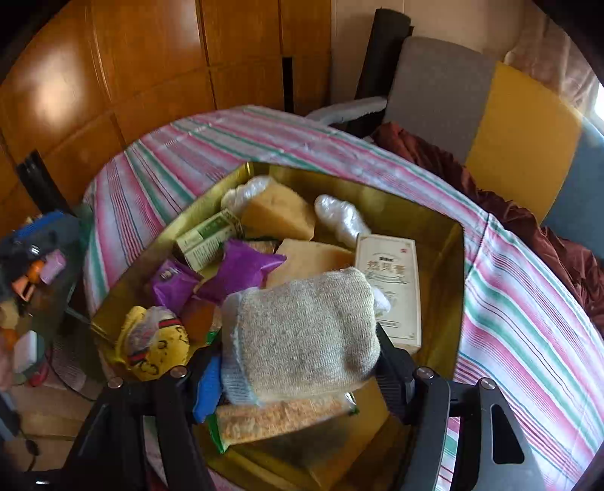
Q1. Scanning the photo from its right edge to its left, does the centre come before or after the small purple packet at <174, 280>?
A1. before

Q2. If this photo were flipped top to bottom, would the yellow sponge block at <279, 213> appear to the left or right of the small purple packet at <174, 280>?
A2. right

